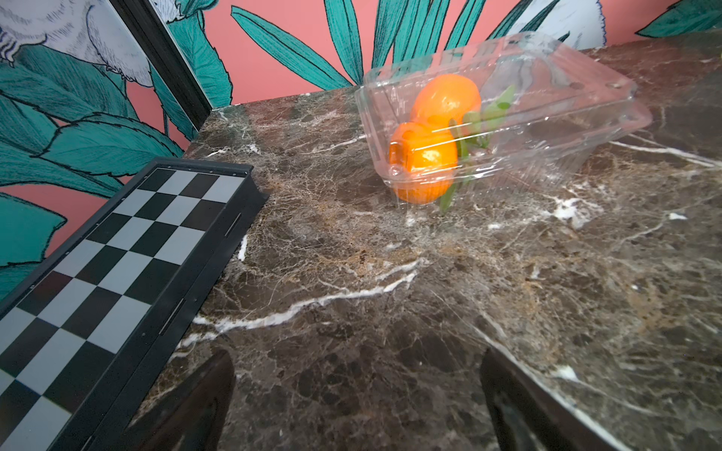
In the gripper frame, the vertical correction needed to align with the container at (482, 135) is 2 inches up.
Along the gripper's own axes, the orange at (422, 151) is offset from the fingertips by 2 inches to the right, 2 inches up and 4 inches forward.
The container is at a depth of 7 inches.
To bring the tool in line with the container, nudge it right.
